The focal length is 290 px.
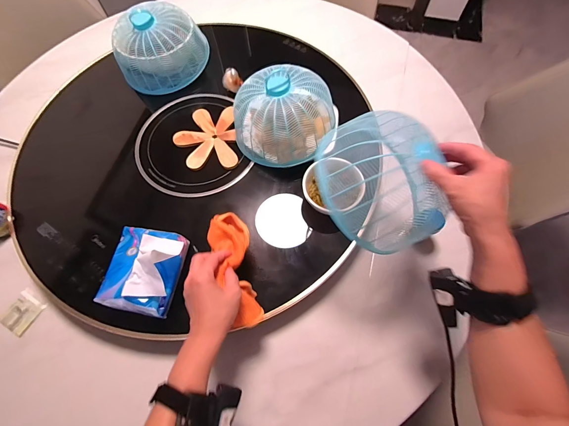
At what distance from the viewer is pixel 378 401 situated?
0.492 m

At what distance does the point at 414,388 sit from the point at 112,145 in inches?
32.80

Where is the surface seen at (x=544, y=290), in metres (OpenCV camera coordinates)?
(1.485, 0.443, 1.651)

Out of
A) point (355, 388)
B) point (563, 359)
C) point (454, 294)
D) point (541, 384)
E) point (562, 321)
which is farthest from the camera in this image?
point (562, 321)

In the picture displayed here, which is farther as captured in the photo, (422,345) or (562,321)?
(562,321)

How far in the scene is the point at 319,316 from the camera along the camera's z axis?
0.555m

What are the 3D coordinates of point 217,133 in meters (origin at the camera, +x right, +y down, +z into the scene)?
(-0.146, -0.174, 0.631)

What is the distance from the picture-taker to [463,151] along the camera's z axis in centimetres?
35.9

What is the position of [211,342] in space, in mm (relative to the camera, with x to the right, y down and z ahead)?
(-88, 156, 349)

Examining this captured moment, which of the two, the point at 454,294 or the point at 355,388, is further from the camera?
the point at 355,388

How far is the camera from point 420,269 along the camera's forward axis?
0.579m

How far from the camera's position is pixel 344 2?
98.6cm

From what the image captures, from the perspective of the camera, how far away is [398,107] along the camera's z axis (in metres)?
0.755

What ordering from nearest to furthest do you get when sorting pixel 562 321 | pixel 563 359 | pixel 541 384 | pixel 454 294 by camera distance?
pixel 541 384 < pixel 454 294 < pixel 563 359 < pixel 562 321

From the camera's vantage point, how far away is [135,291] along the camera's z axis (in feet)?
1.442

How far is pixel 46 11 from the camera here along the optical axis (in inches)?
39.33

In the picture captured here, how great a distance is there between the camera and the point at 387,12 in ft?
6.986

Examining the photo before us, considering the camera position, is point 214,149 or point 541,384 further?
point 214,149

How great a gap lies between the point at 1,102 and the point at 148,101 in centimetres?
39.5

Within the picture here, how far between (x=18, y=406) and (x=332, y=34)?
44.07 inches

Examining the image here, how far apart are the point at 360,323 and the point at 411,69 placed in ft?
2.223

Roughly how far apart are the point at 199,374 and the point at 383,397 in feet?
1.113

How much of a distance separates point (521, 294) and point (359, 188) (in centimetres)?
27.7
